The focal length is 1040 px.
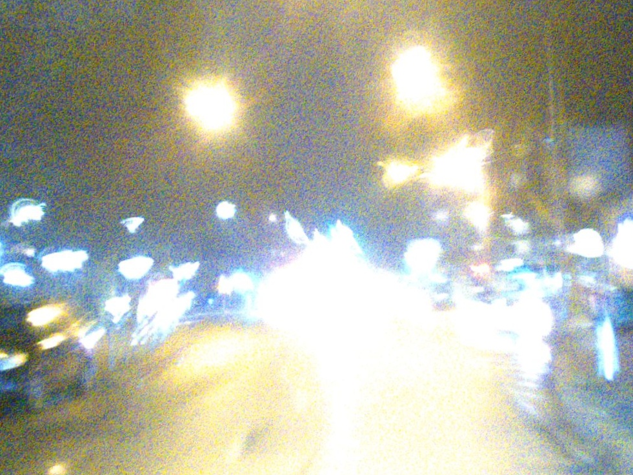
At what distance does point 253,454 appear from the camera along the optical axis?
965cm

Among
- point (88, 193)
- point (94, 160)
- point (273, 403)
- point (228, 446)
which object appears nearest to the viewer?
point (228, 446)

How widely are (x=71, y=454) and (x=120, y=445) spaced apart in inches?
21.3

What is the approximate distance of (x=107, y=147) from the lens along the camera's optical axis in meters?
59.3

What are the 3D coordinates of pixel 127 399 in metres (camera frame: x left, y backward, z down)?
(2.70, -15.25, 2.22)

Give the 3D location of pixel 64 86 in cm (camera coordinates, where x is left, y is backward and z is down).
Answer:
(1260, -5447, -718)

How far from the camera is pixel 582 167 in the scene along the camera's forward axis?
16.4 meters

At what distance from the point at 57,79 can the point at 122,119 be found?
12.3ft

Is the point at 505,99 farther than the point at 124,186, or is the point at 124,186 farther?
the point at 124,186

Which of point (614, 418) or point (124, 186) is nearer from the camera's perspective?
point (614, 418)

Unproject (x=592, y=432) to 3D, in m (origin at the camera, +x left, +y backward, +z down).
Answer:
(-2.95, -10.89, 1.99)

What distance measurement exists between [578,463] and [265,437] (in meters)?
3.41

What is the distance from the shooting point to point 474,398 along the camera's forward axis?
14.4 m

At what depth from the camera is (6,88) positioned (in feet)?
170

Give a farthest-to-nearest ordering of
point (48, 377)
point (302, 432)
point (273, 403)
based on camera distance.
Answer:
point (48, 377) > point (273, 403) > point (302, 432)

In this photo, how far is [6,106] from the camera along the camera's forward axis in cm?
5050

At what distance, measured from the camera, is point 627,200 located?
16216mm

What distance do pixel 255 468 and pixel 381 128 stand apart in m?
43.5

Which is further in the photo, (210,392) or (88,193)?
(88,193)

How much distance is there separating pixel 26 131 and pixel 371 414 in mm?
41834

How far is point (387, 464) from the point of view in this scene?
9.04 m

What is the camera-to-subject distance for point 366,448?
9.94 m

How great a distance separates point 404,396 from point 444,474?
6.13 m
